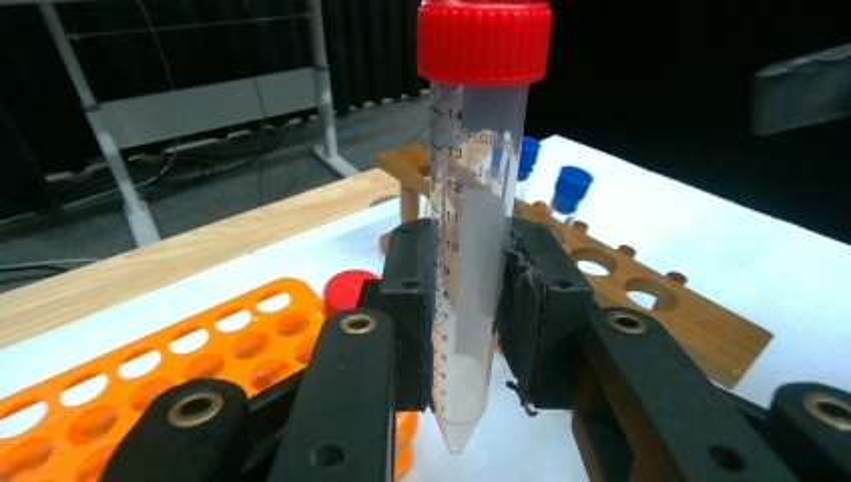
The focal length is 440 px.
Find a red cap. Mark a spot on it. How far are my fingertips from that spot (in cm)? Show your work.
Where the fingertips would meet: pixel (462, 270), depth ~ 11.4 cm
Red cap: pixel (482, 43), depth ~ 5.7 cm
Ahead = object depth - fingertip depth = 5.7 - 11.4 = -5.7 cm
Right of the fingertips ~ -0.2 cm
Down from the fingertips ~ -3.3 cm
Straight-line distance = sqrt(ahead**2 + right**2 + down**2) = sqrt((-5.7)**2 + (-0.2)**2 + (-3.3)**2) = 6.6 cm
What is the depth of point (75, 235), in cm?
143.9
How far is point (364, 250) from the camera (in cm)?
35.8
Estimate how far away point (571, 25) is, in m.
1.10
